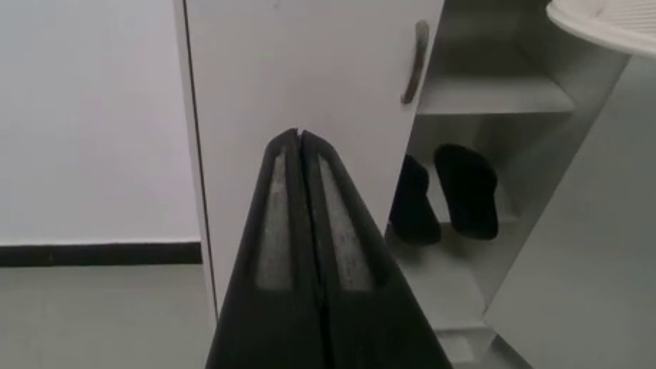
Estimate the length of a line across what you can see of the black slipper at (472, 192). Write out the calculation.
Real span ≈ 7.5 cm
Edges: (444, 192), (494, 192)
Apparent span = 494 - 444 = 50 px
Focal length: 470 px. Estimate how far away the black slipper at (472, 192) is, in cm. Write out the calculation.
Distance from the camera = focal length * real span / apparent span = 470 * 7.5 / 50 = 70.5 cm
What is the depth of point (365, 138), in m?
0.516
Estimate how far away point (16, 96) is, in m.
0.767
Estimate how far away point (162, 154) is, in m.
0.851
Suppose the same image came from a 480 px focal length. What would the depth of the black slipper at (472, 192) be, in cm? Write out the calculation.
Distance from the camera = focal length * real span / apparent span = 480 * 7.5 / 50 = 72.0 cm
